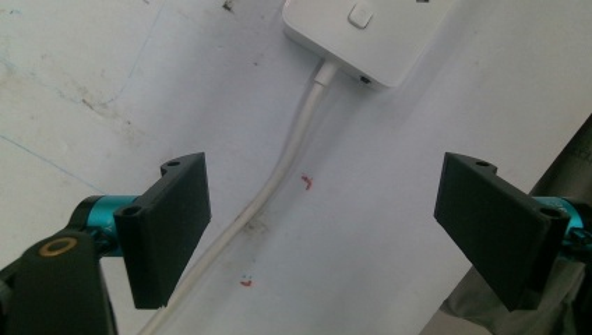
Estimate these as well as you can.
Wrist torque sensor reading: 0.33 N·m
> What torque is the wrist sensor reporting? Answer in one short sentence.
The wrist sensor reports a torque of 0.33 N·m.
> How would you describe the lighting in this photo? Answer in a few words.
Dim, with soft shadows
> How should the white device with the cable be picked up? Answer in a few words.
Grip its body, don't pull the cable
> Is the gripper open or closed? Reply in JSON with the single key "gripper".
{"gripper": "open"}
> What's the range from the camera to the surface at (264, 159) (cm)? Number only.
22.6
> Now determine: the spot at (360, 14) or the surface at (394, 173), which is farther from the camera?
surface at (394, 173)
